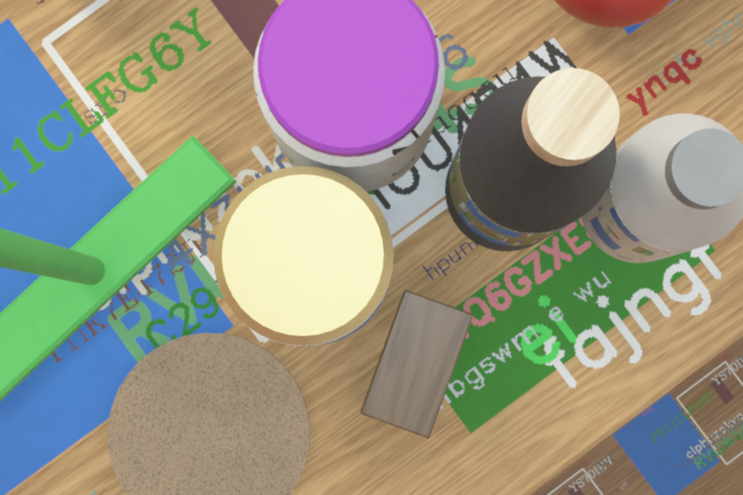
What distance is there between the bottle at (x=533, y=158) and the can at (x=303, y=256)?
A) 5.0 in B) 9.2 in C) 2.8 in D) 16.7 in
A
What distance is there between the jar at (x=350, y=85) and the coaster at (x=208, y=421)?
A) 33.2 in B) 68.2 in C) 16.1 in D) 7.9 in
D
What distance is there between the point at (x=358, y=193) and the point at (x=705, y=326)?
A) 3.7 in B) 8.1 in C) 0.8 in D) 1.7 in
B
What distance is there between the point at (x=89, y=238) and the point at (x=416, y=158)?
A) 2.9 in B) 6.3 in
B
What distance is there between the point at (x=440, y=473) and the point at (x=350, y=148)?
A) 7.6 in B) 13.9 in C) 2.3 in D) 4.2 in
A
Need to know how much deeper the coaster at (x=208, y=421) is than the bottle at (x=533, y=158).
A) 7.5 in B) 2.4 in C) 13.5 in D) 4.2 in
A
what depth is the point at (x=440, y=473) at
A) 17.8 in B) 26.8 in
B
